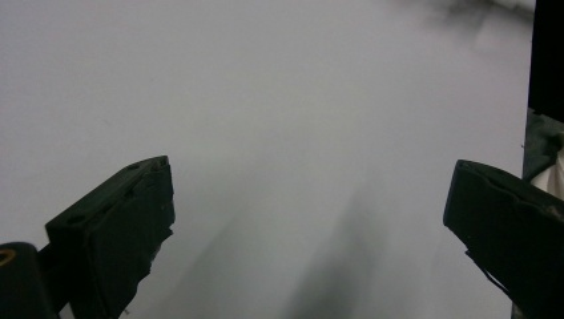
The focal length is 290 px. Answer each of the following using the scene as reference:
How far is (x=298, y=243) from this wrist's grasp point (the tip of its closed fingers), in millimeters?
32

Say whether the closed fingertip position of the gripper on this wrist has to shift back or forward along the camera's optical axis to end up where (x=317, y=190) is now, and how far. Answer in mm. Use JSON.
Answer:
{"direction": "forward", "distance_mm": 31}

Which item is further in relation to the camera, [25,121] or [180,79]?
[180,79]

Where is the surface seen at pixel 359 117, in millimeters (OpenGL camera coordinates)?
(49, 27, -184)

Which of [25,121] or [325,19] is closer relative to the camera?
[25,121]

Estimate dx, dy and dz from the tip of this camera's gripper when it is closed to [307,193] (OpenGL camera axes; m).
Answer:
(0.003, -0.009, -0.029)

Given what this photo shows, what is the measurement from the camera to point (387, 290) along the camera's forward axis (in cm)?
12.2

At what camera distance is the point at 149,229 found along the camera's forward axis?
78mm

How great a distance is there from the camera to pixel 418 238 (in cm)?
14.0

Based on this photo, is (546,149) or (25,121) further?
(546,149)

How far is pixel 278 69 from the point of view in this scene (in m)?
0.197

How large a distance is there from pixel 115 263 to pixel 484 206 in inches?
3.62

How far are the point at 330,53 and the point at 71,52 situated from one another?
17.1 centimetres

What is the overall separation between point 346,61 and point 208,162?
0.138 metres

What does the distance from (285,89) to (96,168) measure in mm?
114

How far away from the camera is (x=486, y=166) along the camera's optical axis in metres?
0.081

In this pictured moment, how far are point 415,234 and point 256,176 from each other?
0.274ft

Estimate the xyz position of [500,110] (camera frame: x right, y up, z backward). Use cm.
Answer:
(16.9, 3.8, -22.1)

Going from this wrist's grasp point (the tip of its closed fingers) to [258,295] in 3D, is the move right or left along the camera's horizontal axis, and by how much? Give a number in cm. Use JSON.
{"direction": "left", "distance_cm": 1.9}

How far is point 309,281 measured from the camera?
0.386ft

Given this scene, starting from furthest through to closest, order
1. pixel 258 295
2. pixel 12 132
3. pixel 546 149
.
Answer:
pixel 546 149, pixel 12 132, pixel 258 295

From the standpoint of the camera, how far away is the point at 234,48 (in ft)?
0.661

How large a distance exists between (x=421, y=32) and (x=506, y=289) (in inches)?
10.46

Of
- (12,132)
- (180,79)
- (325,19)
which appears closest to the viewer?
(12,132)

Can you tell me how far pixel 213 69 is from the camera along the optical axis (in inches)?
7.23

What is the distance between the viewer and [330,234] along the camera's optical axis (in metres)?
0.132

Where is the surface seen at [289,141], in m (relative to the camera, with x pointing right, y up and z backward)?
(0.004, 0.010, -0.160)
